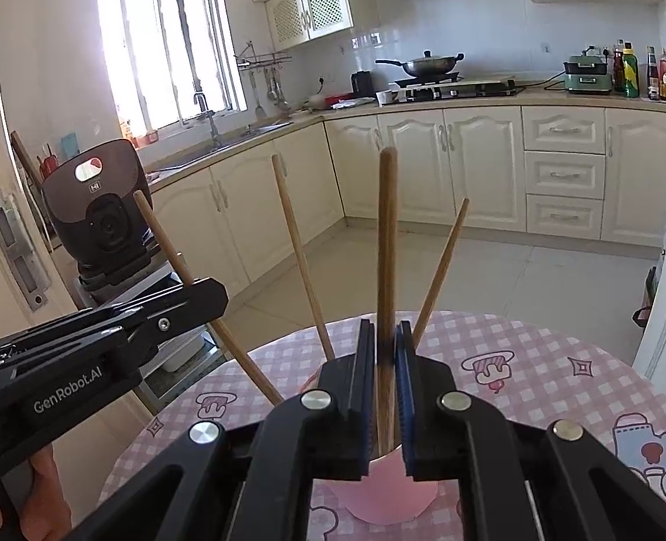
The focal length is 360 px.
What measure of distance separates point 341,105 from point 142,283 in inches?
70.65

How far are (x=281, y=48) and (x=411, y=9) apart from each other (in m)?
1.001

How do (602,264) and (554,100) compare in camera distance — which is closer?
(554,100)

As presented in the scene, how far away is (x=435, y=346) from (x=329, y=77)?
2.615m

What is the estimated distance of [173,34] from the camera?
5.906 feet

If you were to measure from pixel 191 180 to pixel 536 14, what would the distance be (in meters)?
1.999

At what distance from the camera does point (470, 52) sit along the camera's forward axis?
5.708ft

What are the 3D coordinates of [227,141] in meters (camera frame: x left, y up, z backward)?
(0.674, 0.784, -2.086)

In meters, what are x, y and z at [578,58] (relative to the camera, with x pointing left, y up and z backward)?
(-1.074, 0.941, -1.122)

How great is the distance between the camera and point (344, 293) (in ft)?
5.760

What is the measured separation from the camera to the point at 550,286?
135.1cm

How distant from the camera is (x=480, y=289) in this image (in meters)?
1.490

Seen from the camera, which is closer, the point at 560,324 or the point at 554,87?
the point at 560,324

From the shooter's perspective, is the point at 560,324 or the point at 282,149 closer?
the point at 560,324

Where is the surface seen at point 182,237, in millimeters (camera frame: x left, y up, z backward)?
(681, 138, -1529)

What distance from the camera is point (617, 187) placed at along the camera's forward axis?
1.202m

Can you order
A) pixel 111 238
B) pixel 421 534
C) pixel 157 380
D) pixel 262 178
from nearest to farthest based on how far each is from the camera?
1. pixel 421 534
2. pixel 111 238
3. pixel 157 380
4. pixel 262 178

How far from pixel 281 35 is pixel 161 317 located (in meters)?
2.714

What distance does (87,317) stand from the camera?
147 mm

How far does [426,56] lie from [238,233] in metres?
1.429

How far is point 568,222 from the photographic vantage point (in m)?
1.460

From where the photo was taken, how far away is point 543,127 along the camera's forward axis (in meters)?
1.311

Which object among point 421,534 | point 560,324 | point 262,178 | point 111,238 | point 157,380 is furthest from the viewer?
point 262,178
